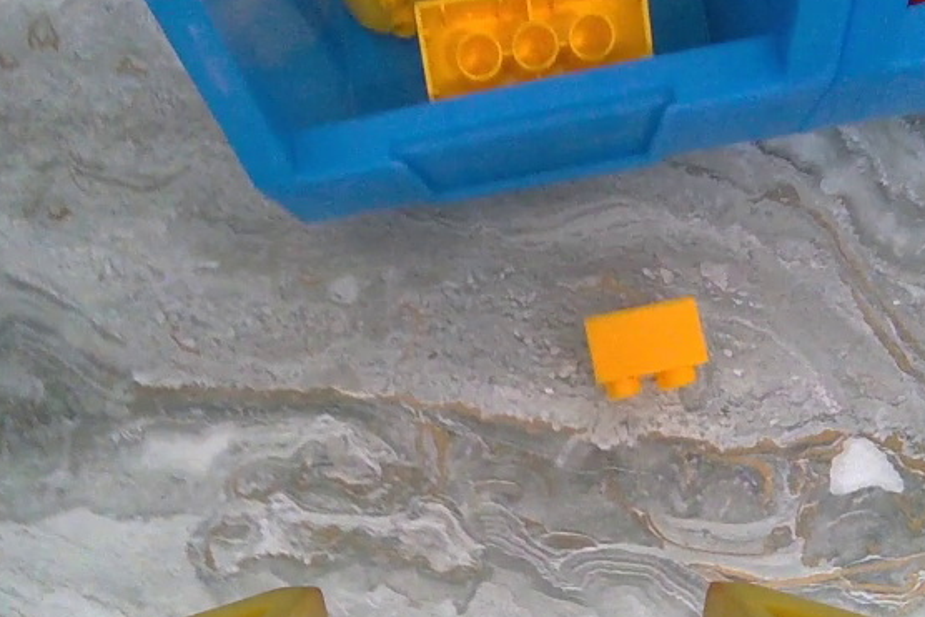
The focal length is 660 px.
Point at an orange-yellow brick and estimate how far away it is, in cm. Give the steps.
Pixel: (554, 25)
Opposite edges: (422, 51), (647, 8)
Size in pixels = sqrt((647 - 422)^2 + (51 - 8)^2) = 229 px
Physical size ≈ 6.5 cm
Depth = focal length * physical size / size in pixels = 660 * 6.5 / 229 = 18.7 cm
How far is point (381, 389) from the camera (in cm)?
22.5
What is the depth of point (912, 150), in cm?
20.7
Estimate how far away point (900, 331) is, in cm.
20.3
